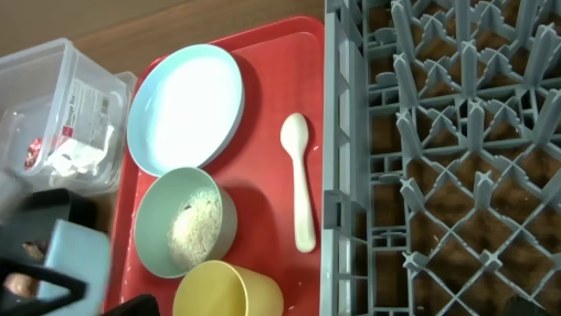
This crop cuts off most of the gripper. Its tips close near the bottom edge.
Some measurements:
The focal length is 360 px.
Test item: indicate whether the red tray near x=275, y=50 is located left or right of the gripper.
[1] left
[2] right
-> 1
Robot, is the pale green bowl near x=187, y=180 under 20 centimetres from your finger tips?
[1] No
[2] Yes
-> 1
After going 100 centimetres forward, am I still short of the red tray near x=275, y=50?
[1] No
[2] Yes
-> 1
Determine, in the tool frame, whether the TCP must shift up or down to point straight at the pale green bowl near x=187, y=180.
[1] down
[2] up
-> 1
